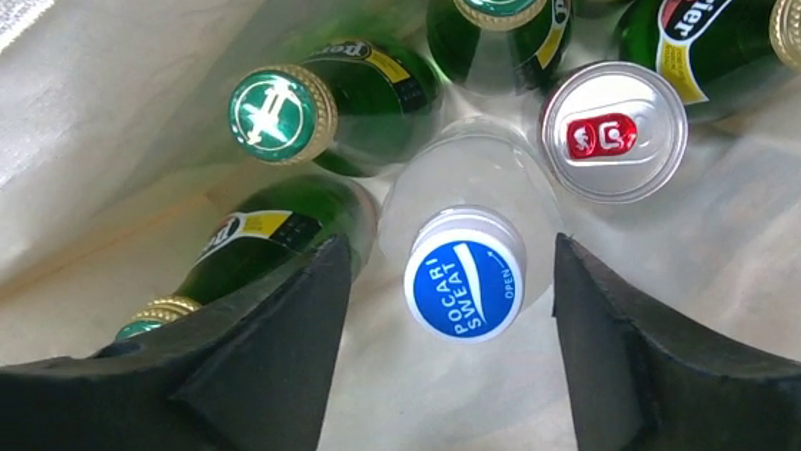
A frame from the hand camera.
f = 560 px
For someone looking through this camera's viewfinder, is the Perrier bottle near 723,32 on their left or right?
right
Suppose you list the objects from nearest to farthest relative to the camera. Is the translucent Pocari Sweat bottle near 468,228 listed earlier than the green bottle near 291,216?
yes
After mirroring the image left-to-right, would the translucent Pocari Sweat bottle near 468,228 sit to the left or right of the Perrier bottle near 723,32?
right
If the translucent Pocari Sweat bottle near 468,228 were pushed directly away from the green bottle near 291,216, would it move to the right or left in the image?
right
